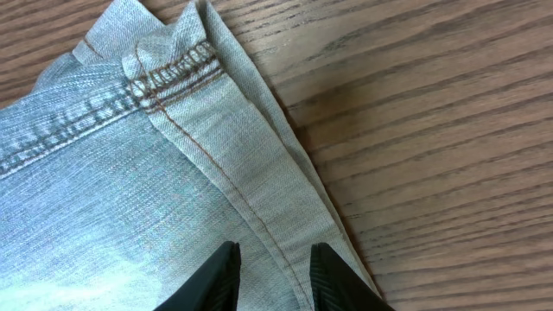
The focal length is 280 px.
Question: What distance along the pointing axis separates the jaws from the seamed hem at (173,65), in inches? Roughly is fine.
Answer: 2 in

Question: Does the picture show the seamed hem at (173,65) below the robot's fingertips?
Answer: No

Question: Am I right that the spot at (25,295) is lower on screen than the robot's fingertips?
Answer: Yes

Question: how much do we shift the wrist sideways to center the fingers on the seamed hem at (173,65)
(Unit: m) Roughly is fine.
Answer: Left 0.04 m

